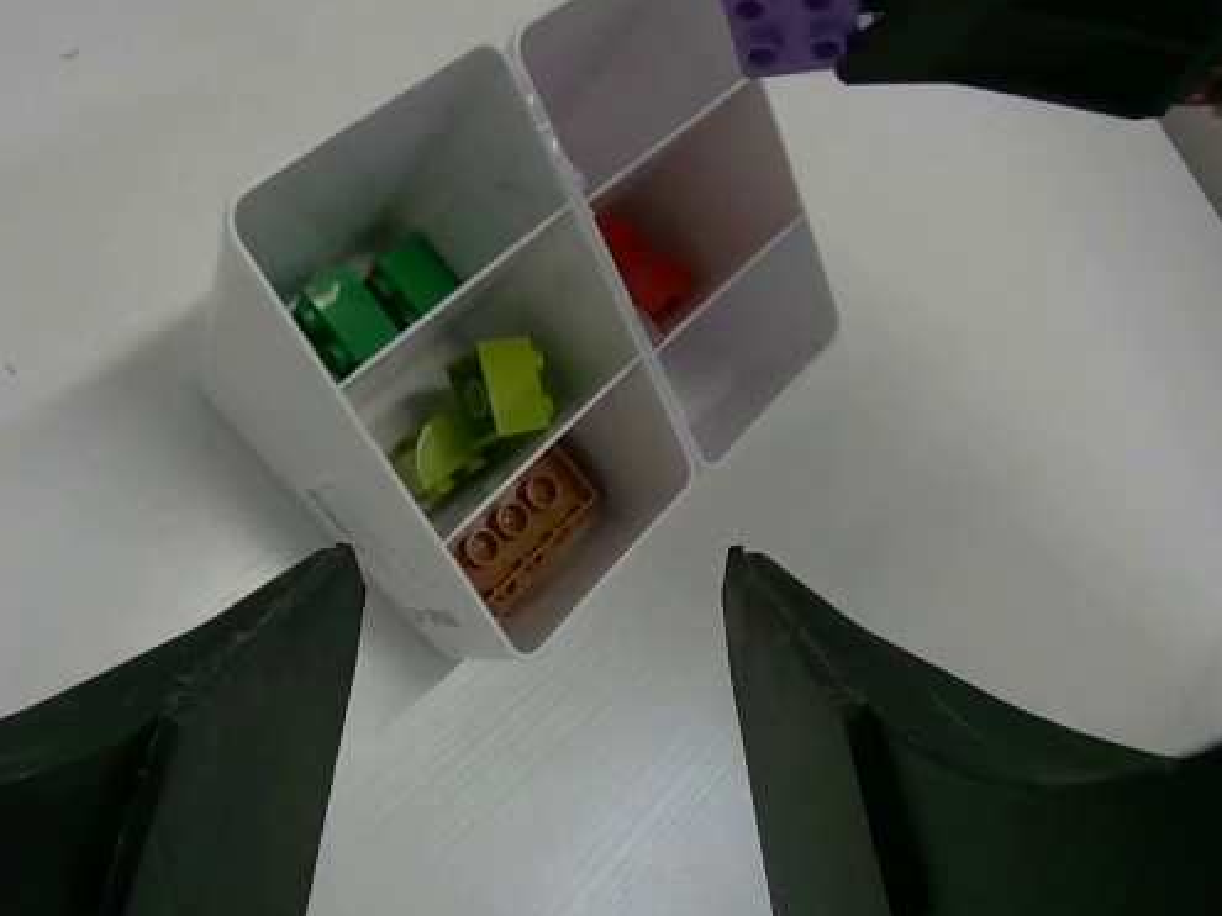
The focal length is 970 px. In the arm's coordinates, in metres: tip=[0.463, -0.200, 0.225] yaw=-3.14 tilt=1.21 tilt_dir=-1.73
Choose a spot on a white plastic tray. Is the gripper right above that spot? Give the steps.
White plastic tray: pixel (618, 109)
Spot straight below the gripper: (318, 675)
Gap right in the picture ≈ 0.091 m
Gap up in the picture ≈ 0.216 m
Picture right, in the arm's axes = (cos(yaw), sin(yaw)) = (cos(-3.14), sin(-3.14)) = (-1.000, -0.002)
Picture up, in the arm's axes = (-sin(yaw), cos(yaw)) = (0.002, -1.000)
Move = gap right × picture right + gap up × picture up = 0.091 × (-1.000, -0.002) + 0.216 × (0.002, -1.000) = (-0.091, -0.216) m
New position = tip + move = (0.463, -0.200) + (-0.091, -0.216) = (0.372, -0.416) m
Distance to move = √((-0.091)² + (-0.216)²) = 0.234 m
Lined up (within 0.02 m)? 0.234 ≥ 0.02, so no
